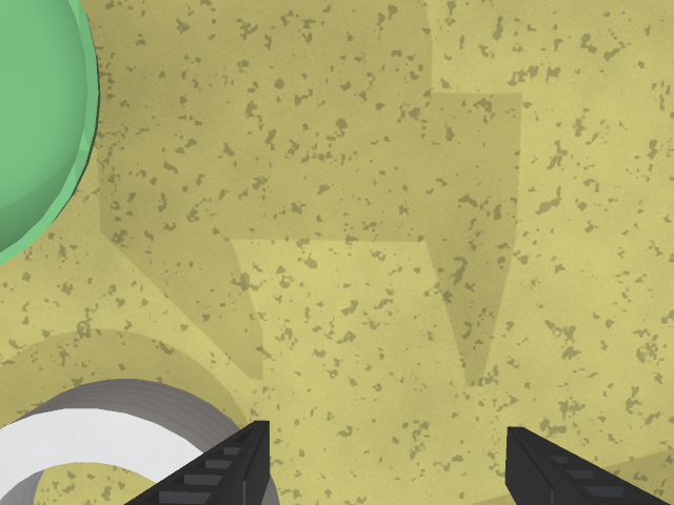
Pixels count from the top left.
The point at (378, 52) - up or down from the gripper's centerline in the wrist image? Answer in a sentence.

That's a move up.

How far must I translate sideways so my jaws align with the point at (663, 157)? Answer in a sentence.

It comes to 8.9 centimetres right.

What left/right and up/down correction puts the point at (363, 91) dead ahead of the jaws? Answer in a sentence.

Adjust 0.7 centimetres left and 10.8 centimetres up.

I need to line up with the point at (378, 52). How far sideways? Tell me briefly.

About 0.2 centimetres left, I think.

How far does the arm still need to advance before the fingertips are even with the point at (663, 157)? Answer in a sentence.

I'd say 2.6 centimetres.

